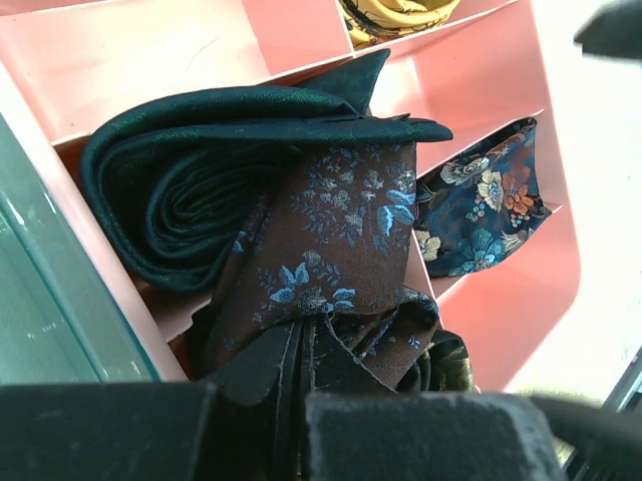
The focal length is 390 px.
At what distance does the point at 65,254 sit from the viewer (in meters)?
0.095

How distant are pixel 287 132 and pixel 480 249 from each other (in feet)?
0.438

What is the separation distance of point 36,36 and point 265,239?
128mm

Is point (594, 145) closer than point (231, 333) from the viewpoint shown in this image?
No

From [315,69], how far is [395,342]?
4.61 inches

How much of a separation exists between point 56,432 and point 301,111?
101 mm

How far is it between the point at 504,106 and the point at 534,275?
115 millimetres

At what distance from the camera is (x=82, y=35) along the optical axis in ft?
0.522

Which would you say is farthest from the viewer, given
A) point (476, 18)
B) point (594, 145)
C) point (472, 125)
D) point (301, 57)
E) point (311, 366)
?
point (594, 145)

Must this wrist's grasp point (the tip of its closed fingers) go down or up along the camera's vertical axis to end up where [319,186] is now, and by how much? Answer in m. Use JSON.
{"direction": "up", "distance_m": 0.041}

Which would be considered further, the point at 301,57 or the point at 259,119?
the point at 301,57

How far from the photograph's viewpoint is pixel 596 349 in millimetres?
463

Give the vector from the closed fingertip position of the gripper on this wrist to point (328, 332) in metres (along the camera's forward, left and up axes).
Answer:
(-0.040, -0.008, 0.000)

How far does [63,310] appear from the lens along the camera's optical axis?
0.338 feet

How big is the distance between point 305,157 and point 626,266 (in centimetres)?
54.9

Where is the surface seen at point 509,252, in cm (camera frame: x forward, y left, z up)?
(20.5, -9.5, -0.4)

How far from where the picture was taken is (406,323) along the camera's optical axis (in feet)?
0.587

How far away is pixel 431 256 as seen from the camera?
210 mm

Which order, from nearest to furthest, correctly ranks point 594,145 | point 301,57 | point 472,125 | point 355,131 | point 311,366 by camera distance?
1. point 311,366
2. point 355,131
3. point 301,57
4. point 472,125
5. point 594,145

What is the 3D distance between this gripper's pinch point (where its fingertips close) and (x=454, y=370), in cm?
9.5

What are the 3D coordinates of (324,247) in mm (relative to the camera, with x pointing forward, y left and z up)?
(113, 1, -1)

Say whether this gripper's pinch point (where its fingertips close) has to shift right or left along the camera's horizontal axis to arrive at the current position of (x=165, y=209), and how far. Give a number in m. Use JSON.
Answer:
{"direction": "left", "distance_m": 0.042}

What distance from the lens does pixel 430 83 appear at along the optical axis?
10.41 inches

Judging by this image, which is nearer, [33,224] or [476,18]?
[33,224]

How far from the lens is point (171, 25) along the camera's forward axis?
0.584 feet

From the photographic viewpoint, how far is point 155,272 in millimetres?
118

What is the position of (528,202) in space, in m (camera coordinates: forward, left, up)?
(0.229, -0.118, 0.024)
